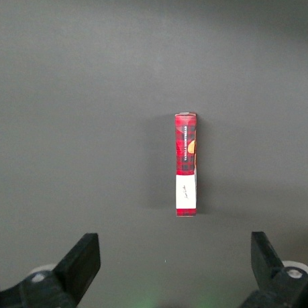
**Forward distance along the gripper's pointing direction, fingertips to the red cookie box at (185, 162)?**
14.2 in

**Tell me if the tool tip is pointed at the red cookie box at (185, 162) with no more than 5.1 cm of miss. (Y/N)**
Y

